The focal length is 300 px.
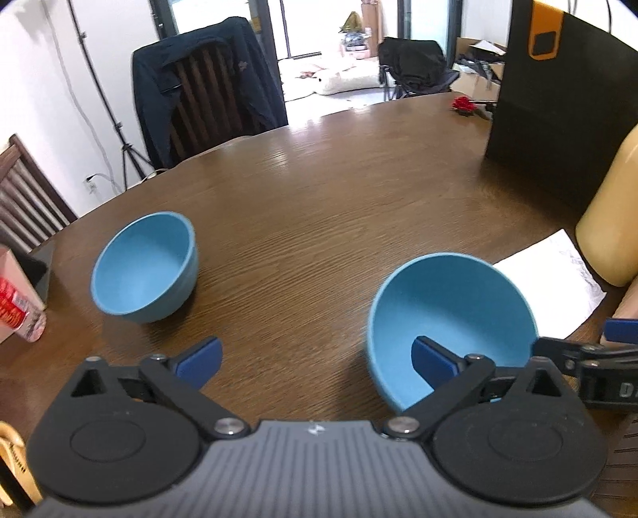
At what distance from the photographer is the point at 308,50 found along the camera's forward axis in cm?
302.0

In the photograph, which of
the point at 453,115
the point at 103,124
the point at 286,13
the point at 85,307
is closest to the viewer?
the point at 85,307

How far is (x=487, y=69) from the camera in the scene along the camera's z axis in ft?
5.52

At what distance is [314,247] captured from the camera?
15.03 inches

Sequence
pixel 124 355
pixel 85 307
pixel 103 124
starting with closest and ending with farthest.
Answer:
pixel 124 355, pixel 85 307, pixel 103 124

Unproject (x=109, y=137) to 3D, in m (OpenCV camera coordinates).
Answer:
(-1.130, -0.698, 1.212)

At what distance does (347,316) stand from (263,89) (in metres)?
1.06

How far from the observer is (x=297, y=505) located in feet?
0.13

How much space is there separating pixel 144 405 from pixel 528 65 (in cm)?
54.5

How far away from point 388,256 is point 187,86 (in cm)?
102.3

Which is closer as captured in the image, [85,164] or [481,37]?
[85,164]

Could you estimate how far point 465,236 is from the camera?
14.45 inches

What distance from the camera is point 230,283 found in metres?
0.36

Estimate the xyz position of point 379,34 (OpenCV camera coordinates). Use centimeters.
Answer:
(77.9, -294.7, 289.2)

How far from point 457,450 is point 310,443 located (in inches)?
1.25

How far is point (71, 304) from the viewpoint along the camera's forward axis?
36.5 cm

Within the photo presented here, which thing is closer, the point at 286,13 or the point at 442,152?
the point at 442,152

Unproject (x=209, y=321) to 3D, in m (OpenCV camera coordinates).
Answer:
(-0.128, 0.065, 0.332)

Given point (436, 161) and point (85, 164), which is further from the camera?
point (85, 164)

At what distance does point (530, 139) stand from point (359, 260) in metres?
0.36

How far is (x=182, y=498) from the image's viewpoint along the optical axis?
0.04 meters

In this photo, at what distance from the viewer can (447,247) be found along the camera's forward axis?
36.0 cm

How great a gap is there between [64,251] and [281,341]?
20.27 inches
